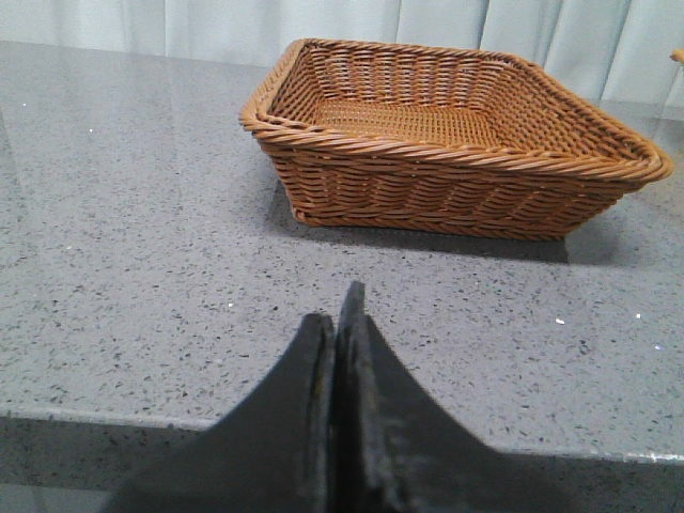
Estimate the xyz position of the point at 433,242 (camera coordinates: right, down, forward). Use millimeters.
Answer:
(55, 6, 320)

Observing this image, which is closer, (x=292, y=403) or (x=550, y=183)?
(x=292, y=403)

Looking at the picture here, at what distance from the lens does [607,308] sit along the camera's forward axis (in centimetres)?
27.2

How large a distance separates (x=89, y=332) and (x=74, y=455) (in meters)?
0.052

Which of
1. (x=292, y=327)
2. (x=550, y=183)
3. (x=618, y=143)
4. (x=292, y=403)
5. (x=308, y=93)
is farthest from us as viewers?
(x=308, y=93)

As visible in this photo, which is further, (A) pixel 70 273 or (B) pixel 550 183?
(B) pixel 550 183

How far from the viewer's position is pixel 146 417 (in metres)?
0.185

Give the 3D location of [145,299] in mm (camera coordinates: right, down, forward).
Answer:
(-91, 31, 244)

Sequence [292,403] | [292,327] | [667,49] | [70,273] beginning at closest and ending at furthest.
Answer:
[292,403], [292,327], [70,273], [667,49]

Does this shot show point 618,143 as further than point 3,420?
Yes

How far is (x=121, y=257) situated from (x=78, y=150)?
0.171 meters

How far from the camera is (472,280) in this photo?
0.284 meters

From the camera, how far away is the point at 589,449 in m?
0.190

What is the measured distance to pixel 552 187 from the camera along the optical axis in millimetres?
284

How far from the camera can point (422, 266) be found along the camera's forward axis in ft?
0.962

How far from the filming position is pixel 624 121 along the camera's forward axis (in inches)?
25.54

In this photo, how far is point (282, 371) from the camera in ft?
0.271

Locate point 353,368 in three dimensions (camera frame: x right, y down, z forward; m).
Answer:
(0.002, 0.023, 0.088)

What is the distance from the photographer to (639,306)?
276 millimetres

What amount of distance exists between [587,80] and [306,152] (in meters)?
0.631

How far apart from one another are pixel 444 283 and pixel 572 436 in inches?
3.99

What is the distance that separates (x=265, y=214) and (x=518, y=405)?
0.629 ft

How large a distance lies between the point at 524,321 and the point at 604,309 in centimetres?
4.9
